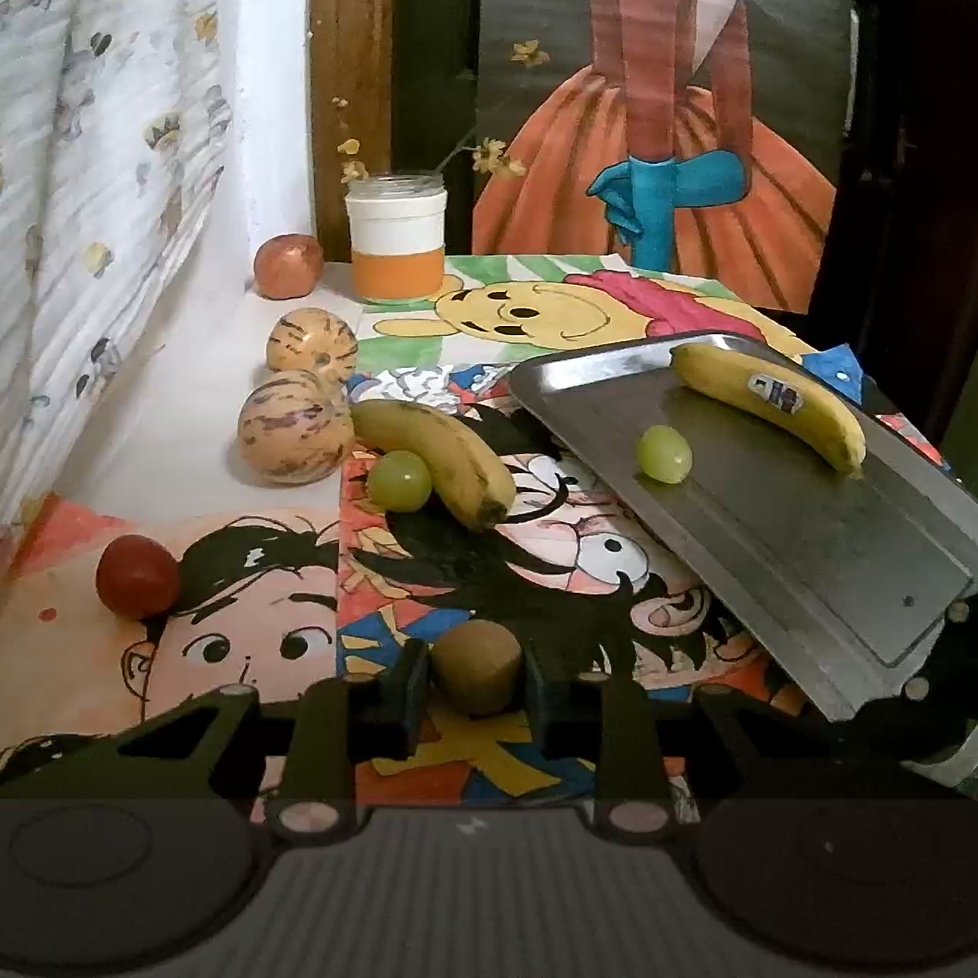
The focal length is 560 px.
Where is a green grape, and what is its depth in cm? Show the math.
Location: (399, 480)
Endpoints: (367, 481), (431, 481)
Span in the image = 431 − 367 = 64 px
True span ≈ 2.6 cm
Distance = focal length × true span / span in the image = 560 × 2.6 / 64 = 22.8 cm
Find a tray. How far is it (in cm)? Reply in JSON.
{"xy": [841, 572], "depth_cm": 20.7}
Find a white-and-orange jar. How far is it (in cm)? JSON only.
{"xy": [394, 213], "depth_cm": 39.1}
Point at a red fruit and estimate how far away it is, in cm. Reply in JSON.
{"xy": [137, 579], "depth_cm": 17.0}
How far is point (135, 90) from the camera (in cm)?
18.5
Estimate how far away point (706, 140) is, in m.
0.627
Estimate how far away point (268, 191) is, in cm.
45.8
